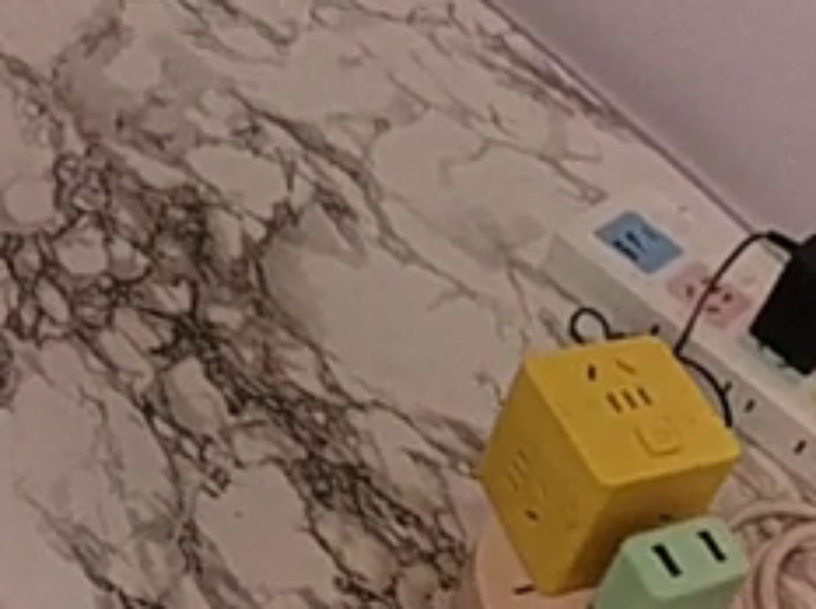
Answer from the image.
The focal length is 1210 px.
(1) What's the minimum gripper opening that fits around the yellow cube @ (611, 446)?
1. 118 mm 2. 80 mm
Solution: 2.
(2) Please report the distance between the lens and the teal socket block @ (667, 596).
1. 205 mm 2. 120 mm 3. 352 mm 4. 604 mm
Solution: 3.
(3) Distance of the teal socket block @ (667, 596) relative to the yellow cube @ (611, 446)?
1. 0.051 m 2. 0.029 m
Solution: 1.
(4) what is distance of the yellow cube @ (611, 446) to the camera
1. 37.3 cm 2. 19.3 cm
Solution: 1.
